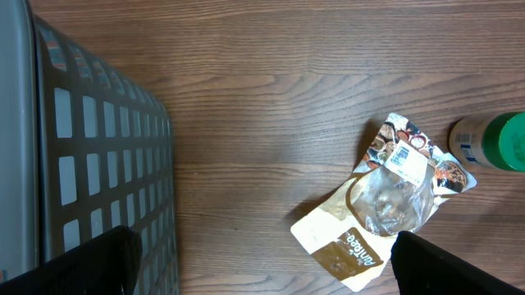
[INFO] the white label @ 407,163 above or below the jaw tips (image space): above
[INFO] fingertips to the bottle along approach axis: 19.9 centimetres
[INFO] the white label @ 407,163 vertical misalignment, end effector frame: down: 8.4 centimetres
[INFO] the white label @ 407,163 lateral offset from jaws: right: 17.3 centimetres
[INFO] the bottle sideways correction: right: 24.9 centimetres
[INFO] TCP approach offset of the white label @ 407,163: 20.8 centimetres
